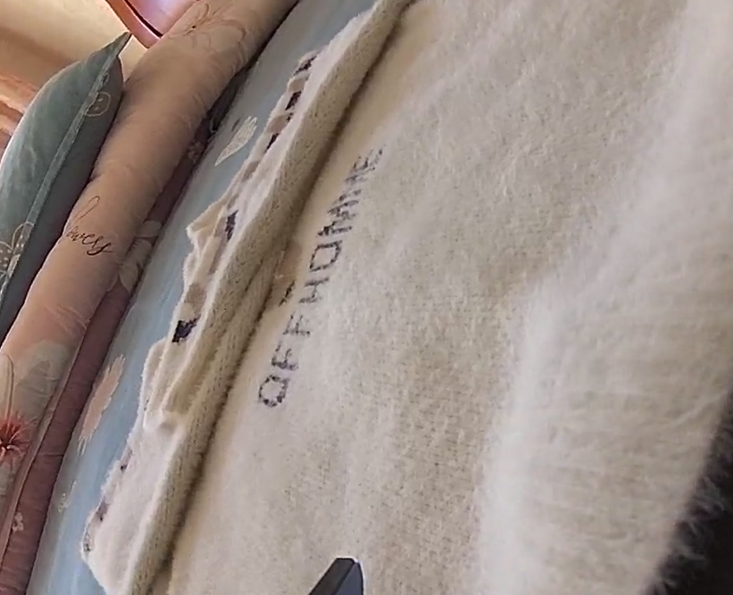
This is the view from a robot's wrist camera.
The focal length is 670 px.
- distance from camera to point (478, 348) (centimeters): 22
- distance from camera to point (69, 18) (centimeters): 206
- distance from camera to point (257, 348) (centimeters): 39
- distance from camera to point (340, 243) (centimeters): 35
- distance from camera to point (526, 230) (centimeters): 23
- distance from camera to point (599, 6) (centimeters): 26
